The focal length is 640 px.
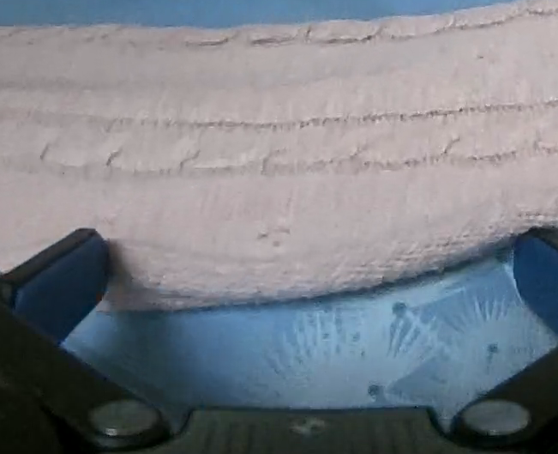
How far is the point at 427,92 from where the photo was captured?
0.178 meters

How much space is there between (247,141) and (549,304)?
3.92 inches

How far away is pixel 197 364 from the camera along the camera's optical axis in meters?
0.154

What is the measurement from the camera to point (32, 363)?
72 millimetres

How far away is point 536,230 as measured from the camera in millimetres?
140

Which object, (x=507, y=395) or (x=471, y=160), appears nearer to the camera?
(x=507, y=395)

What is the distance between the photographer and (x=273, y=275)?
0.156 metres

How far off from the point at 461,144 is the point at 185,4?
0.413 ft

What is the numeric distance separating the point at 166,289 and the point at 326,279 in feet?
0.133

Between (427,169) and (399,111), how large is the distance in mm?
23

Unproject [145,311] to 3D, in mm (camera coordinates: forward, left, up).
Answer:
(165, 35, -23)

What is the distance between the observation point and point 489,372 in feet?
0.448

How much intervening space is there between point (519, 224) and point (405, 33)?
0.268 feet

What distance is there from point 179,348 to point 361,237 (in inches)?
2.09

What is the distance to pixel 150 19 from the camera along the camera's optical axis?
232 mm

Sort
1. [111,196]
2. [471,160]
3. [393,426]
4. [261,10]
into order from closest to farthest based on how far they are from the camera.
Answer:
[393,426] < [471,160] < [111,196] < [261,10]

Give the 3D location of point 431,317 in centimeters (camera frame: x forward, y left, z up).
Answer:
(14.7, -3.5, -2.2)

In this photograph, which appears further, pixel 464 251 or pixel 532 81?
pixel 532 81

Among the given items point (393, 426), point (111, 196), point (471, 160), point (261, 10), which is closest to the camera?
point (393, 426)

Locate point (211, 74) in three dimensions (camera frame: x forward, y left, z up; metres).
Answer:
(0.204, 0.022, 0.050)

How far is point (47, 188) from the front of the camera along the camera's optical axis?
188 millimetres

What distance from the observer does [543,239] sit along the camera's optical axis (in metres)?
0.121

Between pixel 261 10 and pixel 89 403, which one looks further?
pixel 261 10
